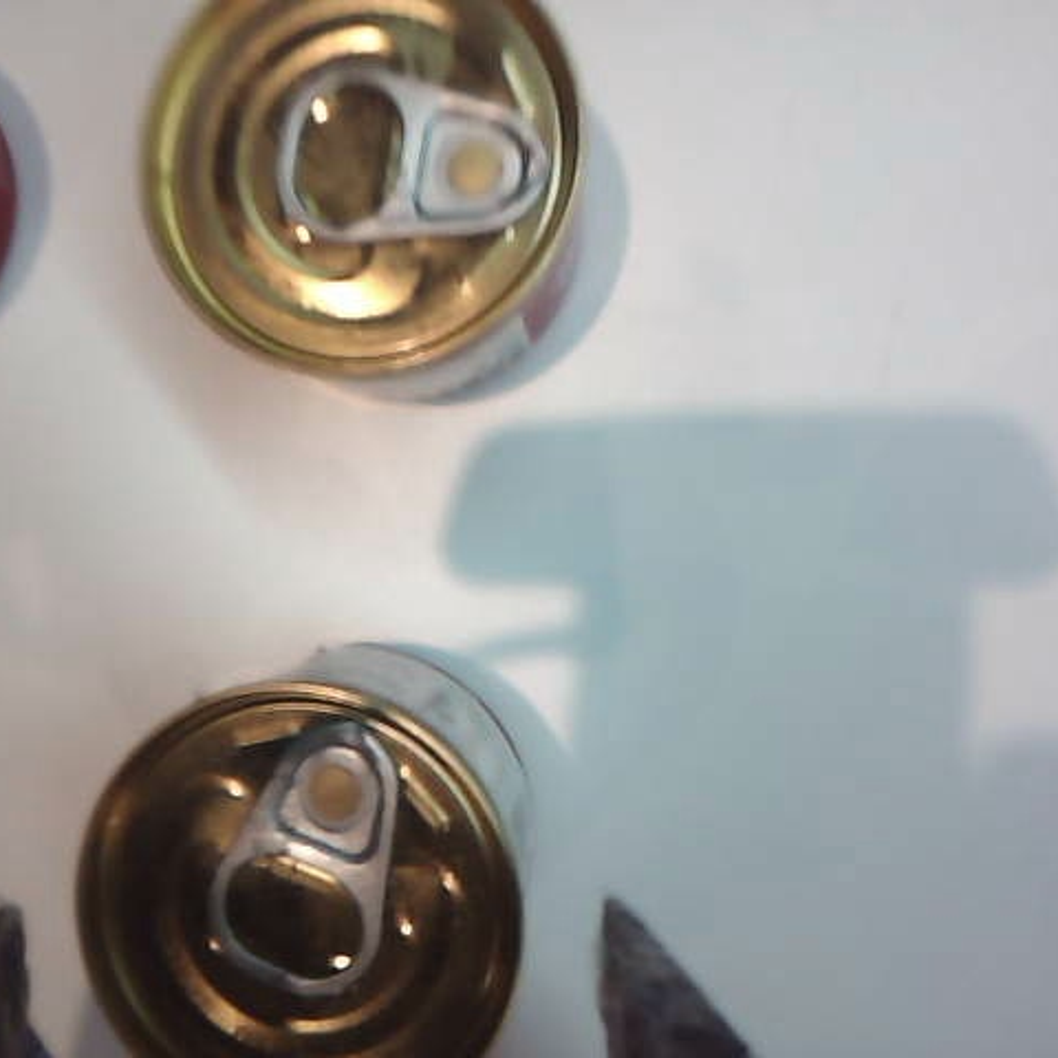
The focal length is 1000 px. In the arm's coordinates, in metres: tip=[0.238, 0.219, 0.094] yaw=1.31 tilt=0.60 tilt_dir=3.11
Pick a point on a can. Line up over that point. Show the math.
Can: pixel (303, 876)
Where the gripper would land: (368, 844)
Offset right in the picture ≈ -0.008 m
Offset up in the picture ≈ -0.004 m
Picture right, in the arm's axes = (cos(yaw), sin(yaw)) = (cos(1.31), sin(1.31)) = (0.258, 0.966)
Picture up, in the arm's axes = (-sin(yaw), cos(yaw)) = (-0.966, 0.258)
Move = offset right × picture right + offset up × picture up = -0.008 × (0.258, 0.966) + (-0.004) × (-0.966, 0.258) = (0.002, -0.009) m
Target = tip + move = (0.238, 0.219) + (0.002, -0.009) = (0.240, 0.210) m
Length of the move = √(0.002² + (-0.009)²) = 0.009 m
Lined up before the move (within 0.02 m)? 0.009 < 0.02, so yes
